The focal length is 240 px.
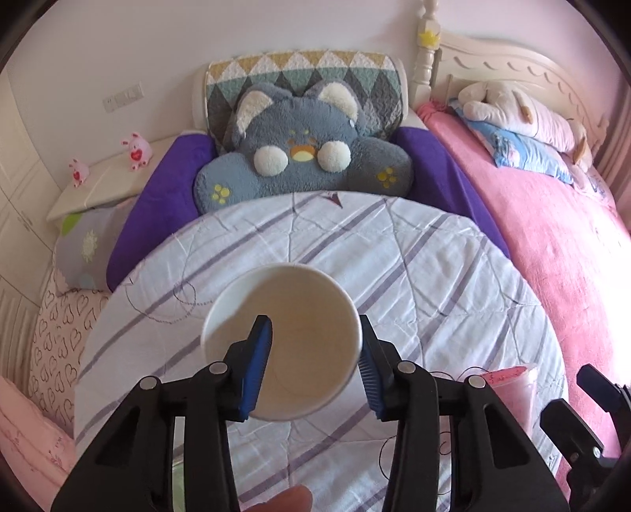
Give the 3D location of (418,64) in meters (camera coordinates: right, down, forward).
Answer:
(0.425, -0.767, 0.652)

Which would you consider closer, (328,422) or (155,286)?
(328,422)

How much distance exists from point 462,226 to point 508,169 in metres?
0.639

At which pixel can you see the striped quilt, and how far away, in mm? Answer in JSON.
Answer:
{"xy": [414, 276], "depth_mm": 214}

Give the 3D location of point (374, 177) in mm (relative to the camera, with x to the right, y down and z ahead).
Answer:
(181, -229, 636)

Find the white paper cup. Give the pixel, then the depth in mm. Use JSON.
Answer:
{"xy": [281, 340], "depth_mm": 125}

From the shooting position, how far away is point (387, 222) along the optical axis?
25.1 centimetres

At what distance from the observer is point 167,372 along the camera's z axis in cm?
16.7

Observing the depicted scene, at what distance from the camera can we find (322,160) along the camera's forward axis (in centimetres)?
63.8

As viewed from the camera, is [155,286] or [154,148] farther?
[154,148]

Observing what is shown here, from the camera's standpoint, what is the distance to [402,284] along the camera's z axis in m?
0.210

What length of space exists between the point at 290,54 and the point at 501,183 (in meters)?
0.802

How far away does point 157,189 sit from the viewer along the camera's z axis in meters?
0.530

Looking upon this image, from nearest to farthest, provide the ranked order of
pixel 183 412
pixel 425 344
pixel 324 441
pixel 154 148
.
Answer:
1. pixel 183 412
2. pixel 324 441
3. pixel 425 344
4. pixel 154 148

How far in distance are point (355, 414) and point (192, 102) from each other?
3.070 ft

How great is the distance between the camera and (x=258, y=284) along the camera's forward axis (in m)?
0.129

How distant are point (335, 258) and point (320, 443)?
0.532ft

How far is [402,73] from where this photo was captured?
0.625 metres

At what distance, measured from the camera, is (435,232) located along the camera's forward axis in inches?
9.45
